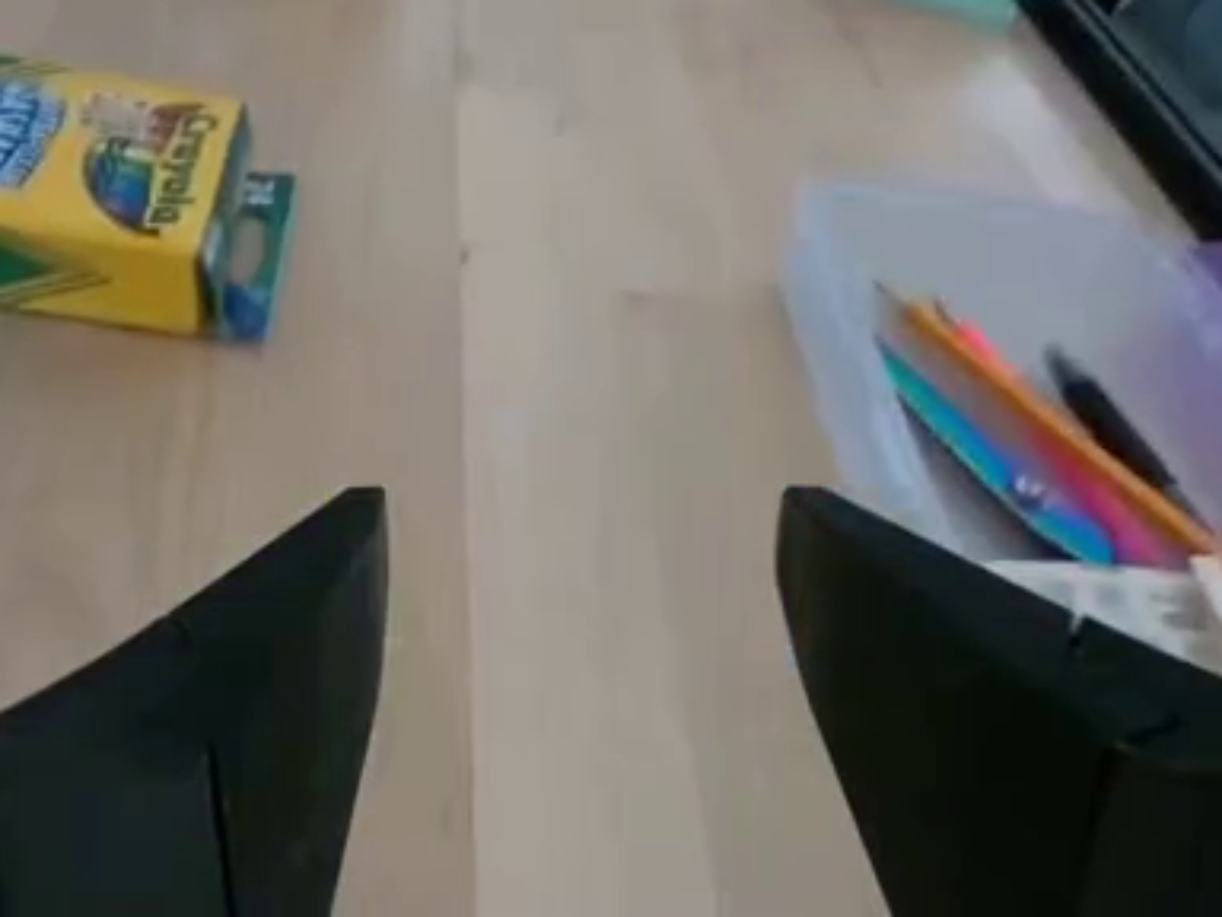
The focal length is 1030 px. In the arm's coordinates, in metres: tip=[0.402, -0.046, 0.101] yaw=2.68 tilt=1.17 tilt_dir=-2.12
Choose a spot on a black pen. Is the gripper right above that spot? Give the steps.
Black pen: at (1089, 402)
Where the gripper would land: (422, 883)
Error right in the picture ≈ 0.190 m
Error up in the picture ≈ 0.139 m
Picture right, in the arm's axes = (cos(yaw), sin(yaw)) = (cos(2.68), sin(2.68)) = (-0.895, 0.445)
Picture up, in the arm's axes = (-sin(yaw), cos(yaw)) = (-0.445, -0.895)
Move = error right × picture right + error up × picture up = 0.190 × (-0.895, 0.445) + 0.139 × (-0.445, -0.895) = (-0.232, -0.040) m
Goal = tip + move = (0.402, -0.046) + (-0.232, -0.040) = (0.170, -0.086) m
Length of the move = √((-0.232)² + (-0.040)²) = 0.235 m
Lined up (within 0.02 m)? 0.235 ≥ 0.02, so no
